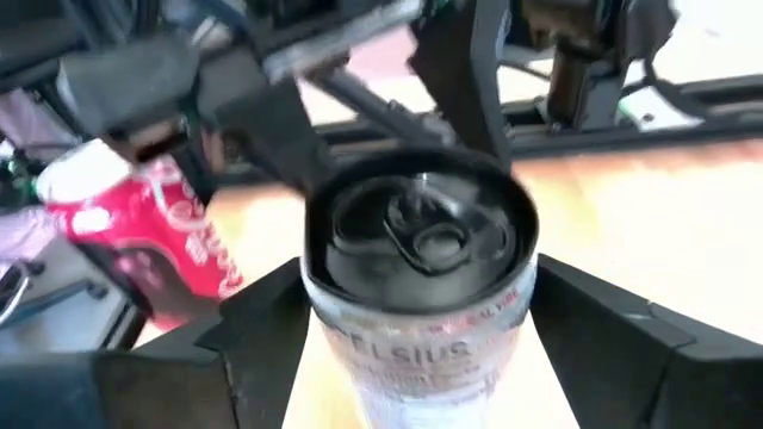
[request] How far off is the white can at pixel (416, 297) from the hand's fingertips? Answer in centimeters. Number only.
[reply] 2.5
